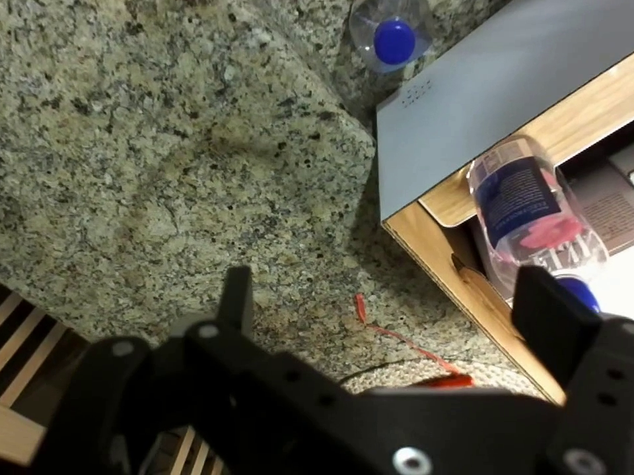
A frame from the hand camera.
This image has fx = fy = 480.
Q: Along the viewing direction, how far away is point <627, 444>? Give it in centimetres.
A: 7.5 cm
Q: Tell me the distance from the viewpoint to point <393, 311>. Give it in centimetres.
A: 60.0 cm
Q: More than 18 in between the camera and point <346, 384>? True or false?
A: true
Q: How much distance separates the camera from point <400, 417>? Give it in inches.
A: 3.4 in
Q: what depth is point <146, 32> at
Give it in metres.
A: 0.429 m
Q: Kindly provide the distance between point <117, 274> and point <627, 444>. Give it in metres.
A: 0.604 m
